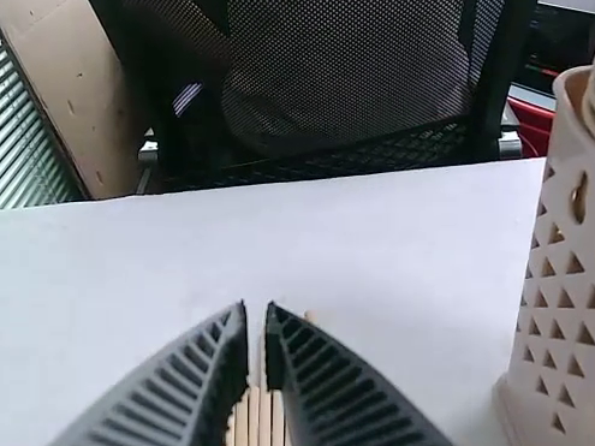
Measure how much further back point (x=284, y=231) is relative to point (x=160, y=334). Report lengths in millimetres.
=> 65
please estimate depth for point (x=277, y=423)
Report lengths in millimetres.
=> 261
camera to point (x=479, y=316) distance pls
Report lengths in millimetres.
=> 311
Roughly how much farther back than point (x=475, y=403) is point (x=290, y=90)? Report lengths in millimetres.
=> 317
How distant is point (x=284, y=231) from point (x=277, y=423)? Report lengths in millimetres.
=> 142
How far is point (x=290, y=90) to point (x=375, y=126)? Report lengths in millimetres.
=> 110
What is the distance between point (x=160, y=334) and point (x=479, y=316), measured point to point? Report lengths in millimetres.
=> 178
